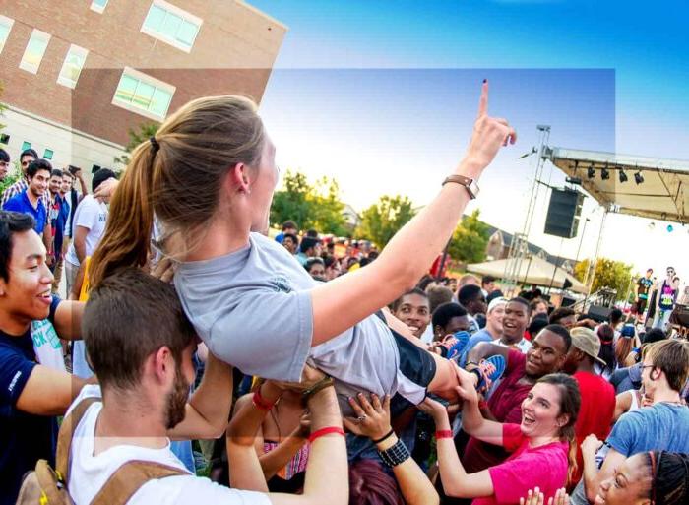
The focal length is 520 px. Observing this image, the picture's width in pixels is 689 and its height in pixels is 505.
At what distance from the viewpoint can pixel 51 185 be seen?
724cm

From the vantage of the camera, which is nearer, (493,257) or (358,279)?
(358,279)

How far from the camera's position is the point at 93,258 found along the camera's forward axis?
1.52 m

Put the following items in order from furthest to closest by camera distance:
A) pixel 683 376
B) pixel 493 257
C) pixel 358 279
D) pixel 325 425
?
pixel 493 257
pixel 683 376
pixel 325 425
pixel 358 279

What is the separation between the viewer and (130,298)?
134 cm

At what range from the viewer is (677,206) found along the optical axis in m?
13.1

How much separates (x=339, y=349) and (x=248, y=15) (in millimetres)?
21041

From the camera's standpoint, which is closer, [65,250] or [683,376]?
[683,376]

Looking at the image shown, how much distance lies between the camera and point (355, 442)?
2273mm

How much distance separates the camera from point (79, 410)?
1.45 meters

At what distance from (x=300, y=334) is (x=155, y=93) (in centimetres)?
2213

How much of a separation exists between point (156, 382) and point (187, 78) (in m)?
24.2

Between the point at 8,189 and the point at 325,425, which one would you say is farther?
the point at 8,189

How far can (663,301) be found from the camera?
1589 cm

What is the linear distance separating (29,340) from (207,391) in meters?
0.80

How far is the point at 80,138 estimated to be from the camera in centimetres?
1823

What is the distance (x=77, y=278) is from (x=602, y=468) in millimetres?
3619

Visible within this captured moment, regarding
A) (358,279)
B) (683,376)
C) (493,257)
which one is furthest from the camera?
(493,257)

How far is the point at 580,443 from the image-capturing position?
3650 mm

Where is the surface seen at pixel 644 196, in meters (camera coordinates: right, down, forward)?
(8.06, -1.51, 14.03)

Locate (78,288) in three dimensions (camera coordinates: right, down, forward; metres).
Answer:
(-1.95, 0.27, 3.82)

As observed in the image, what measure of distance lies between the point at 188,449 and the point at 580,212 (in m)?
14.4

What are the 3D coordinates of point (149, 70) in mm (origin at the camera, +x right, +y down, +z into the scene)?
(-7176, -6688, 19172)
